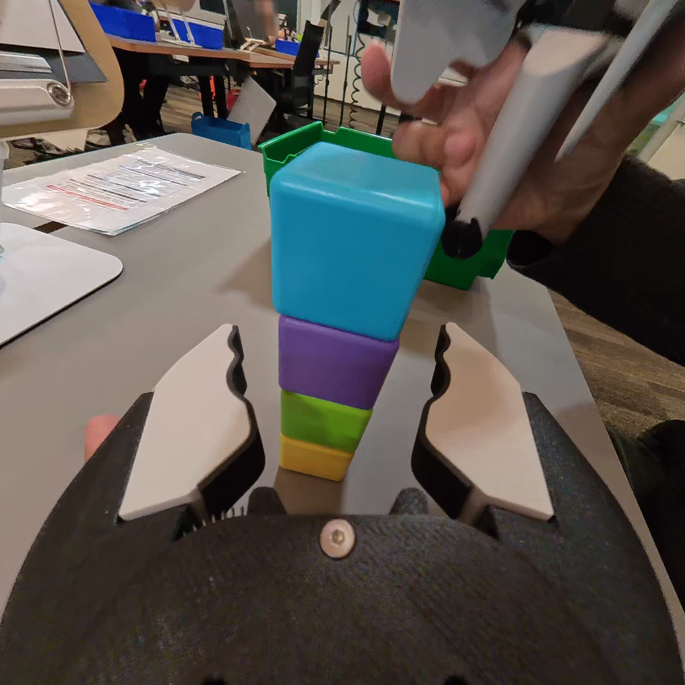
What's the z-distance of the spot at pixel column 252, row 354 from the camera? 24 centimeters
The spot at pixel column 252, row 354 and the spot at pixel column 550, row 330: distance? 33 centimeters
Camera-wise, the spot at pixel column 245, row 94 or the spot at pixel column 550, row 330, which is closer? the spot at pixel column 550, row 330
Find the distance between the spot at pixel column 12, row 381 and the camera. 19 centimeters
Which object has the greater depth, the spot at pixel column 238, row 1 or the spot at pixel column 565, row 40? the spot at pixel column 238, row 1
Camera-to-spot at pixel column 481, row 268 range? 34 centimeters
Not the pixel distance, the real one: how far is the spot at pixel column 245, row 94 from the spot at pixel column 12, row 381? 331 centimeters
